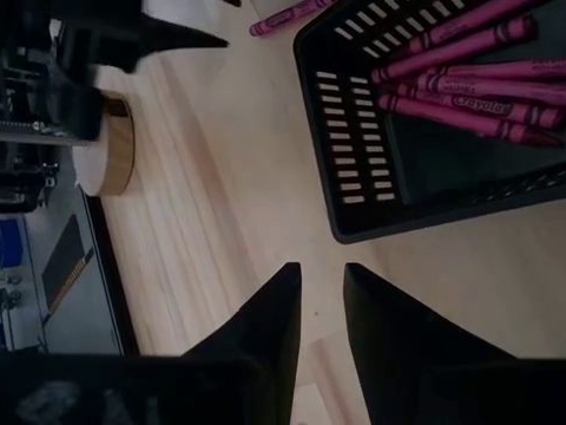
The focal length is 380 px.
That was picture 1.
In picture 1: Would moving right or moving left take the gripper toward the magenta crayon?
right
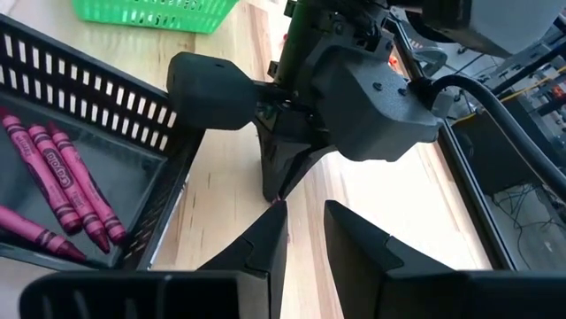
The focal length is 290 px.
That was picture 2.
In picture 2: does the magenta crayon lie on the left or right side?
left
